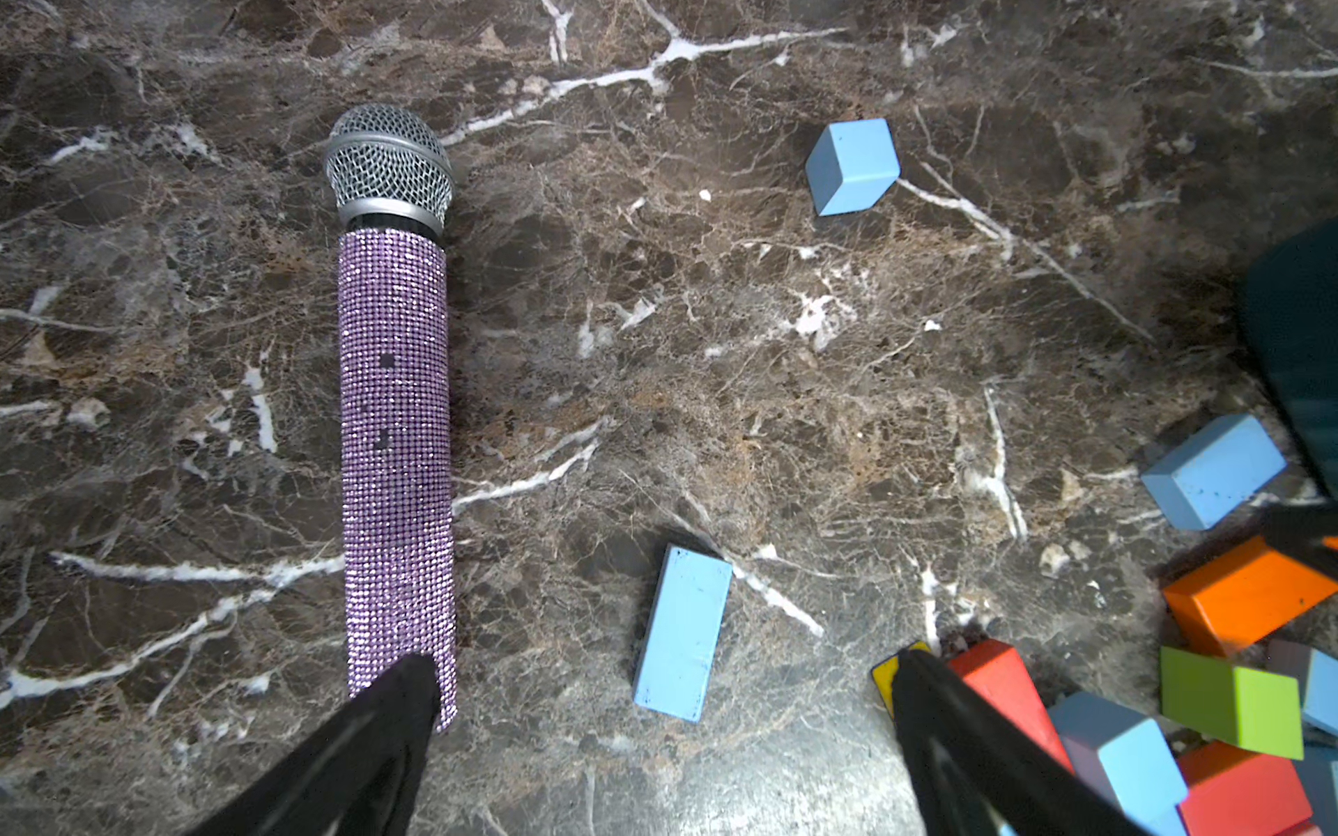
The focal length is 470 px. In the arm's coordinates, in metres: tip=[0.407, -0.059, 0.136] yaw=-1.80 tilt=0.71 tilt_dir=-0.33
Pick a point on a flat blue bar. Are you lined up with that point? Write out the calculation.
Flat blue bar: at (681, 632)
Where the gripper would land if it went straight down: (634, 590)
Gap right in the image ≈ 0.020 m
Gap up in the image ≈ -0.014 m
Image right, in the arm's axes = (cos(yaw), sin(yaw)) = (cos(-1.80), sin(-1.80)) = (-0.227, -0.974)
Image up, in the arm's axes = (-sin(yaw), cos(yaw)) = (0.974, -0.227)
Move = gap right × image right + gap up × image up = 0.020 × (-0.227, -0.974) + (-0.014) × (0.974, -0.227) = (-0.018, -0.016) m
Goal = tip + move = (0.407, -0.059) + (-0.018, -0.016) = (0.389, -0.075) m
Distance to move = √((-0.018)² + (-0.016)²) = 0.024 m
Lined up (within 0.02 m)? 0.024 ≥ 0.02, so no
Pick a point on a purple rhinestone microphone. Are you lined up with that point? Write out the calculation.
Purple rhinestone microphone: at (396, 433)
Where the gripper would land if it went straight down: (634, 590)
Gap right in the image ≈ -0.091 m
Gap up in the image ≈ 0.058 m
Image right, in the arm's axes = (cos(yaw), sin(yaw)) = (cos(-1.80), sin(-1.80)) = (-0.227, -0.974)
Image up, in the arm's axes = (-sin(yaw), cos(yaw)) = (0.974, -0.227)
Move = gap right × image right + gap up × image up = -0.091 × (-0.227, -0.974) + 0.058 × (0.974, -0.227) = (0.077, 0.075) m
Goal = tip + move = (0.407, -0.059) + (0.077, 0.075) = (0.484, 0.016) m
Distance to move = √(0.077² + 0.075²) = 0.107 m
Lined up (within 0.02 m)? 0.107 ≥ 0.02, so no
